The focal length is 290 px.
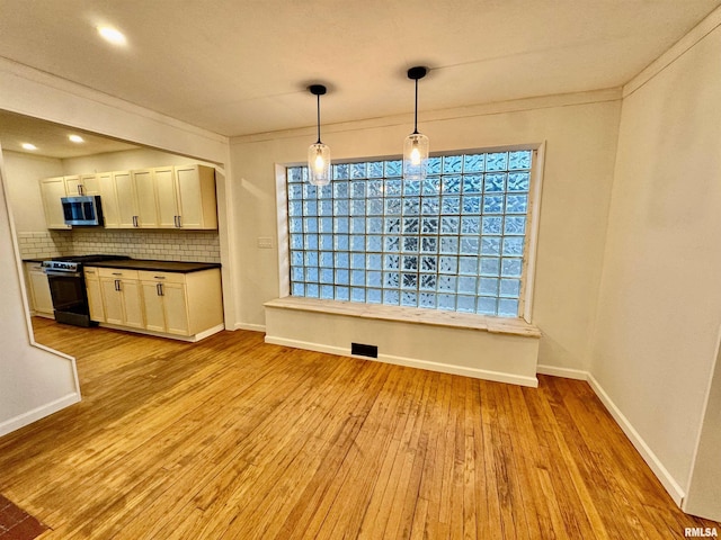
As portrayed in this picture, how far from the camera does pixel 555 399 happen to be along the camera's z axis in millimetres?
2326

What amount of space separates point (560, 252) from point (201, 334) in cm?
405

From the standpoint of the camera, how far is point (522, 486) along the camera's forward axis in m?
1.56

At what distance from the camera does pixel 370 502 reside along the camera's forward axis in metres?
1.46

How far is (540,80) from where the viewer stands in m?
2.17

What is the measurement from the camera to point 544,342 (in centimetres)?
269

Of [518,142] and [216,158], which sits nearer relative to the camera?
[518,142]

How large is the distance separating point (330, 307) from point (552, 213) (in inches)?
92.0

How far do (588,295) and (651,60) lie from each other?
5.70ft

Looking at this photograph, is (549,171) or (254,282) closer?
(549,171)

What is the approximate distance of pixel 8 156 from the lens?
420cm

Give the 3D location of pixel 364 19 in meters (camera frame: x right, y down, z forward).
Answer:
(0.02, -1.32, 1.50)

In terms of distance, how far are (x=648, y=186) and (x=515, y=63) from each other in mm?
1210

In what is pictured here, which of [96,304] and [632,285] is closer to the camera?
[632,285]

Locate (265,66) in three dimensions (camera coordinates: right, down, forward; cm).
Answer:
(-65, -138, 195)

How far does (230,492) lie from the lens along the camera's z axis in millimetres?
1516

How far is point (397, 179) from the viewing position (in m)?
3.08

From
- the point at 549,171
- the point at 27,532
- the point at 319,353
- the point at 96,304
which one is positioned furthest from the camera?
the point at 96,304

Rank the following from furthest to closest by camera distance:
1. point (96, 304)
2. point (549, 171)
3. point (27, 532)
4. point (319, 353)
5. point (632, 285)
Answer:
point (96, 304) > point (319, 353) > point (549, 171) > point (632, 285) > point (27, 532)

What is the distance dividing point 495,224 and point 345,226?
1.59 meters

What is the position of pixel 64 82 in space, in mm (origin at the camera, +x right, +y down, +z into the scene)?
(-2182, -1384, 2111)

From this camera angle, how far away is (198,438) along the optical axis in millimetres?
1911

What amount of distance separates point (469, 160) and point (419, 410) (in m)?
2.34
